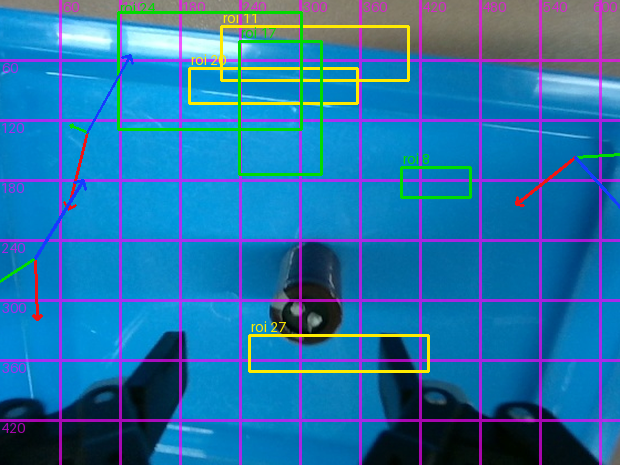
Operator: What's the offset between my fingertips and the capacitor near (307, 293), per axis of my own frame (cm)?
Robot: right by 1.0 centimetres, up by 2.6 centimetres and forward by 0.9 centimetres
